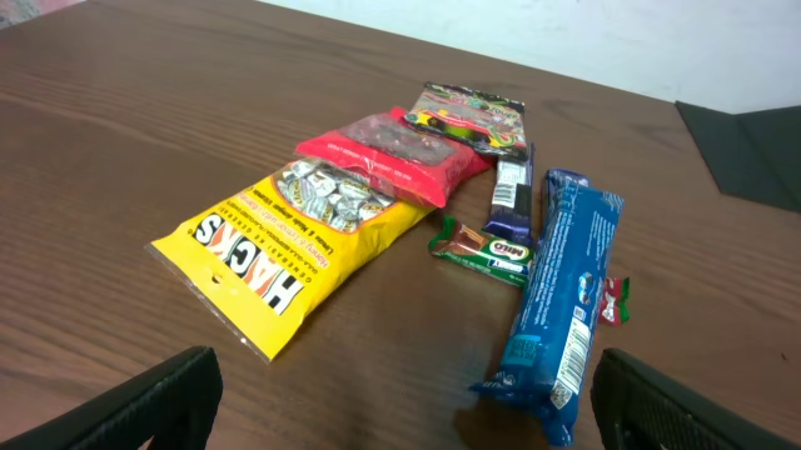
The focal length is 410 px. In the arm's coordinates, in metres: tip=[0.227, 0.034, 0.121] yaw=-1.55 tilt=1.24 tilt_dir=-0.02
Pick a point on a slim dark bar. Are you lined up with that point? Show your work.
Slim dark bar: at (510, 194)
Going straight down, the gripper lands: below the picture
Gap right in the picture ≈ 0.101 m
Gap up in the picture ≈ 0.207 m
Picture right, in the arm's axes = (cos(yaw), sin(yaw)) = (cos(-1.55), sin(-1.55)) = (0.021, -1.000)
Picture up, in the arm's axes = (-sin(yaw), cos(yaw)) = (1.000, 0.021)
Move = gap right × picture right + gap up × picture up = 0.101 × (0.021, -1.000) + 0.207 × (1.000, 0.021) = (0.209, -0.097) m
Goal = tip + move = (0.227, 0.034) + (0.209, -0.097) = (0.436, -0.063) m
Length of the move = √(0.209² + (-0.097)²) = 0.230 m
Lined up (within 0.02 m)? 0.230 ≥ 0.02, so no
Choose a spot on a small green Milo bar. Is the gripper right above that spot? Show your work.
Small green Milo bar: at (482, 250)
Going straight down, the gripper lands: below the picture
Gap right in the picture ≈ 0.072 m
Gap up in the picture ≈ 0.146 m
Picture right, in the arm's axes = (cos(yaw), sin(yaw)) = (cos(-1.55), sin(-1.55)) = (0.021, -1.000)
Picture up, in the arm's axes = (-sin(yaw), cos(yaw)) = (1.000, 0.021)
Move = gap right × picture right + gap up × picture up = 0.072 × (0.021, -1.000) + 0.146 × (1.000, 0.021) = (0.148, -0.069) m
Goal = tip + move = (0.227, 0.034) + (0.148, -0.069) = (0.375, -0.035) m
Length of the move = √(0.148² + (-0.069)²) = 0.163 m
Lined up (within 0.02 m)? 0.163 ≥ 0.02, so no
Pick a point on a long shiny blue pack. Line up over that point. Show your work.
Long shiny blue pack: at (565, 300)
Going straight down, the gripper lands: below the picture
Gap right in the picture ≈ 0.102 m
Gap up in the picture ≈ 0.085 m
Picture right, in the arm's axes = (cos(yaw), sin(yaw)) = (cos(-1.55), sin(-1.55)) = (0.021, -1.000)
Picture up, in the arm's axes = (-sin(yaw), cos(yaw)) = (1.000, 0.021)
Move = gap right × picture right + gap up × picture up = 0.102 × (0.021, -1.000) + 0.085 × (1.000, 0.021) = (0.087, -0.100) m
Goal = tip + move = (0.227, 0.034) + (0.087, -0.100) = (0.314, -0.066) m
Length of the move = √(0.087² + (-0.100)²) = 0.133 m
Lined up to begin with (within 0.02 m)? 0.133 ≥ 0.02, so no
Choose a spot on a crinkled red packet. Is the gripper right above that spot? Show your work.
Crinkled red packet: at (389, 158)
Going straight down, the gripper lands: below the picture
Gap right in the picture ≈ 0.001 m
Gap up in the picture ≈ 0.185 m
Picture right, in the arm's axes = (cos(yaw), sin(yaw)) = (cos(-1.55), sin(-1.55)) = (0.021, -1.000)
Picture up, in the arm's axes = (-sin(yaw), cos(yaw)) = (1.000, 0.021)
Move = gap right × picture right + gap up × picture up = 0.001 × (0.021, -1.000) + 0.185 × (1.000, 0.021) = (0.185, 0.003) m
Goal = tip + move = (0.227, 0.034) + (0.185, 0.003) = (0.412, 0.037) m
Length of the move = √(0.185² + 0.003²) = 0.185 m
Lined up (within 0.02 m)? 0.185 ≥ 0.02, so no
